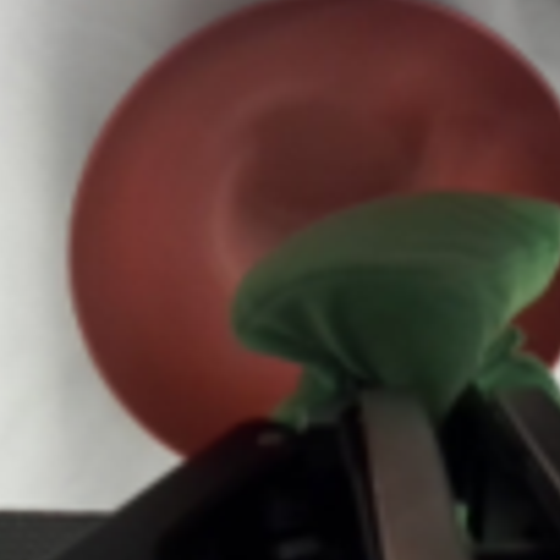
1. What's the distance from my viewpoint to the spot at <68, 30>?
Somewhere near 24.5 centimeters.
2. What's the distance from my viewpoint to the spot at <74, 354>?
Somewhere near 28.8 centimeters.
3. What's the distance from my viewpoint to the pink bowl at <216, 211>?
Somewhere near 26.8 centimeters.
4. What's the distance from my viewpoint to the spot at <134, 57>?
Somewhere near 25.1 centimeters.
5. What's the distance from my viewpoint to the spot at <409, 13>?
Somewhere near 20.1 centimeters.
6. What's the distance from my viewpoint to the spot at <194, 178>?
Somewhere near 25.9 centimeters.
